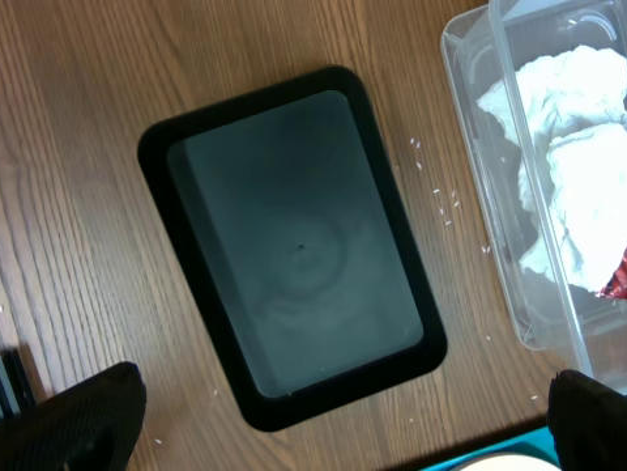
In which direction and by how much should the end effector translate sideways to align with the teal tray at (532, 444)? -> About 7.4 inches right.
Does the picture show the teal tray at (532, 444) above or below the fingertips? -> In the picture, the teal tray at (532, 444) is below the fingertips.
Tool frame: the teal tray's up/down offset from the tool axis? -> I'd say 12.0 inches down.
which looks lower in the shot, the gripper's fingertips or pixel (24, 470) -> Pixel (24, 470) is lower in the shot.
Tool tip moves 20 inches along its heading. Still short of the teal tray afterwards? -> No
